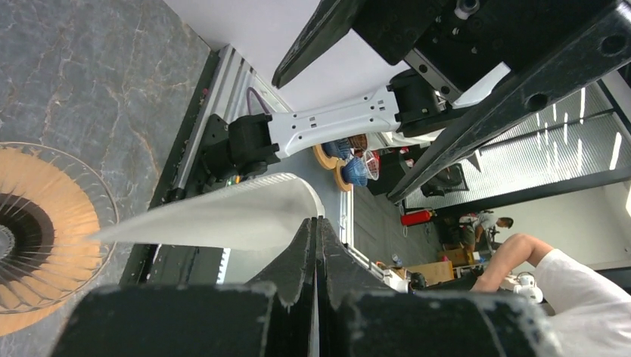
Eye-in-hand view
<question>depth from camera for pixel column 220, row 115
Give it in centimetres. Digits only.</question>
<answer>64.3</answer>
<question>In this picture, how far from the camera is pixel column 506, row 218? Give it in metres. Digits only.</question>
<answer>4.574</answer>
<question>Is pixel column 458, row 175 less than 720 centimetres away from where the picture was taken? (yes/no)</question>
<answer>yes</answer>
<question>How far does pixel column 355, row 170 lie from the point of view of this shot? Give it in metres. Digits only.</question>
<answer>0.988</answer>
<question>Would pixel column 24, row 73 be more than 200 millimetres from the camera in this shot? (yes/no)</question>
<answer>yes</answer>
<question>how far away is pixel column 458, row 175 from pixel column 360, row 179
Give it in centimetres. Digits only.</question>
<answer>342.2</answer>
